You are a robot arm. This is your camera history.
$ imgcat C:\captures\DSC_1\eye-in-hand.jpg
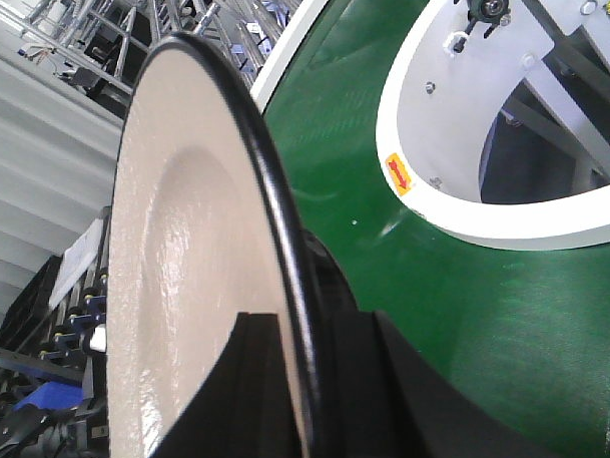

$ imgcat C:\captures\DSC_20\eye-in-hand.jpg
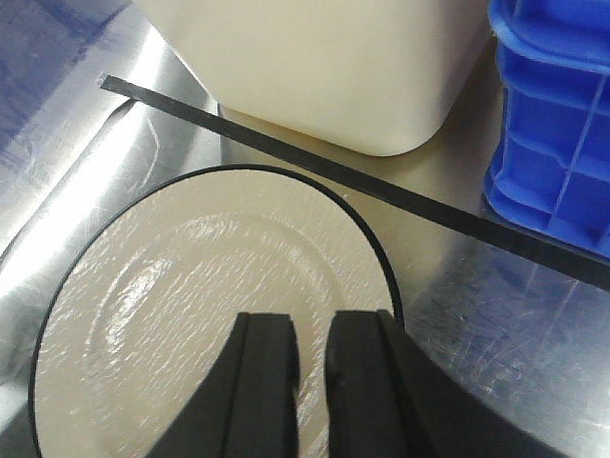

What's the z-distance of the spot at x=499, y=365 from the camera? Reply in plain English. The camera is 302 mm from the spot at x=499, y=365.
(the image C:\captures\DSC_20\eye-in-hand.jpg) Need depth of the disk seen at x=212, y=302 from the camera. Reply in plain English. 326 mm from the camera.
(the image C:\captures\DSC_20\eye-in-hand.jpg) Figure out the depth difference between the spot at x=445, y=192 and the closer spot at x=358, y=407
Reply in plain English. The spot at x=445, y=192 is 268 mm farther back.
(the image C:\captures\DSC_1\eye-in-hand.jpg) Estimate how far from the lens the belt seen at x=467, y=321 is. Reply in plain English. It's 559 mm away.
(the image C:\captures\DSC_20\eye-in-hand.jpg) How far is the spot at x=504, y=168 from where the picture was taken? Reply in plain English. Maybe 304 mm.
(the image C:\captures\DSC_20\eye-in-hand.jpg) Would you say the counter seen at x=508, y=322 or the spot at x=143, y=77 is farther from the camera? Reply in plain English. the spot at x=143, y=77
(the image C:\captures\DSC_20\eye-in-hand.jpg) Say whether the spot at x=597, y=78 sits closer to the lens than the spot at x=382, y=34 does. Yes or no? Yes.
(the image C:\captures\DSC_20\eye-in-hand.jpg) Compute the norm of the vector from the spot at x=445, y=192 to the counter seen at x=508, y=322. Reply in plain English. It comes to 100 mm.
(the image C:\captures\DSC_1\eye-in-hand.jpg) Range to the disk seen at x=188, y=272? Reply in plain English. Roughly 209 mm from the viewpoint.
